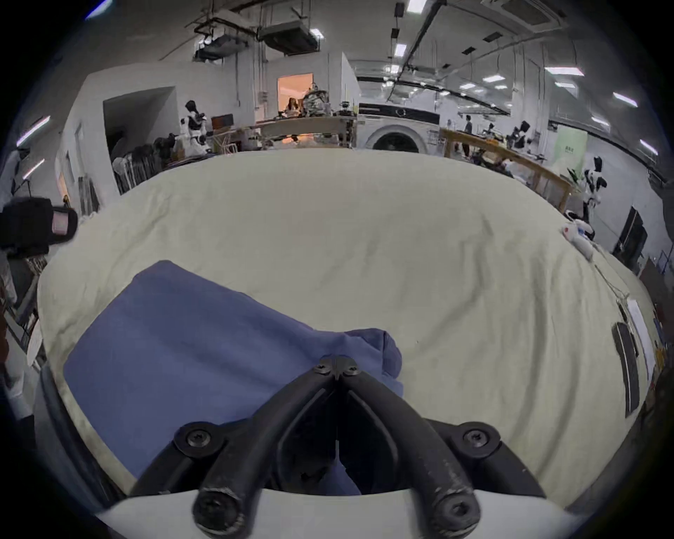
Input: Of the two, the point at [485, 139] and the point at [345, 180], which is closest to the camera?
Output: Looks like the point at [345, 180].
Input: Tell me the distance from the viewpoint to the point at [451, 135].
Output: Around 42.5 inches.
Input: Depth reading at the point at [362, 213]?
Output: Around 11.2 inches.
